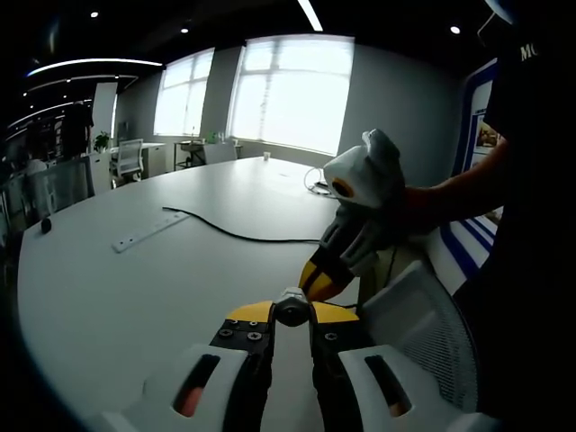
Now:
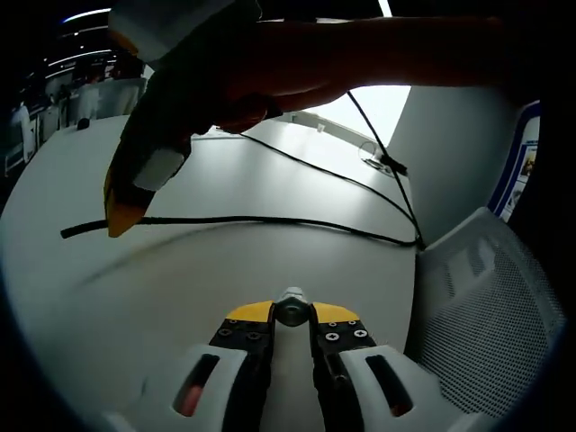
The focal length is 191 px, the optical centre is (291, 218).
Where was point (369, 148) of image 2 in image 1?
[319, 162]
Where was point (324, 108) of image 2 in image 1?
[267, 132]
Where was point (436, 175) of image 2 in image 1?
hidden
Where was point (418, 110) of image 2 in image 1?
[358, 111]
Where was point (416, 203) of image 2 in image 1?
hidden
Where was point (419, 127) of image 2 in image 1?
[363, 128]
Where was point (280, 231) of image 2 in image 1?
hidden
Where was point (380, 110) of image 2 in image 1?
[321, 121]
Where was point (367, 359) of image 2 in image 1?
on the gripper
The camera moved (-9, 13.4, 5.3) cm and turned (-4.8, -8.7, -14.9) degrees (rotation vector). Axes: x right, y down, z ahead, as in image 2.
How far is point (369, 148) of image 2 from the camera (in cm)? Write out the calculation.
In image 1: (319, 162)
Lens distortion: too large to triangulate
Estimated depth ≈ 223.1 cm
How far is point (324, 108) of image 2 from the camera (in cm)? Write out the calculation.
In image 1: (267, 132)
Lens distortion: too large to triangulate
Estimated depth ≈ 241.9 cm
